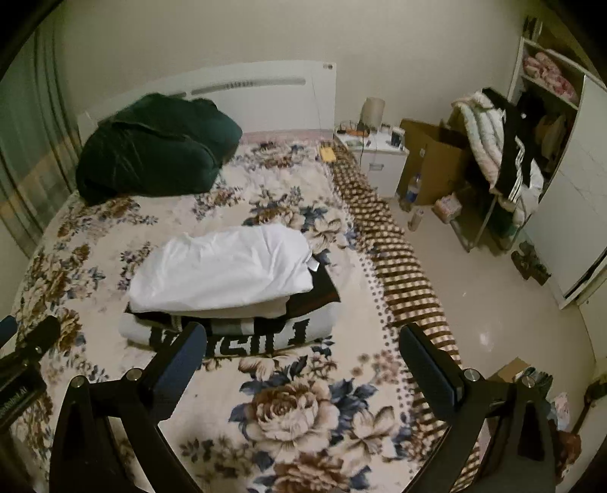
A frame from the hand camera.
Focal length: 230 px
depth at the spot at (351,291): 59 centimetres.
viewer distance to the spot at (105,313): 49 centimetres.
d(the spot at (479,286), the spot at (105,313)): 188 centimetres.
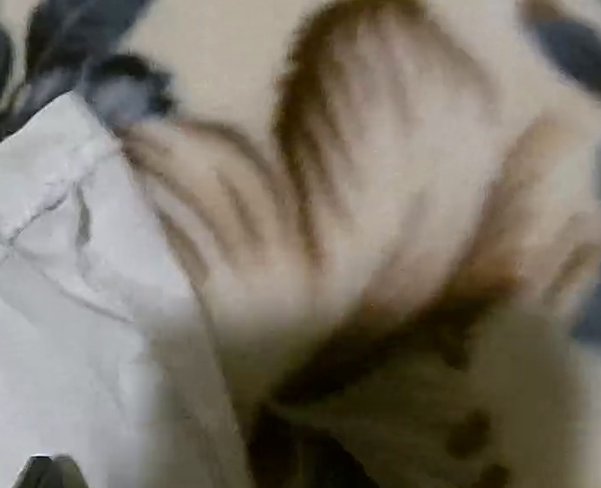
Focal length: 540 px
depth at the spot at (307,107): 11 centimetres.
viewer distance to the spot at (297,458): 11 centimetres.
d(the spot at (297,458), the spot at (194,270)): 5 centimetres.
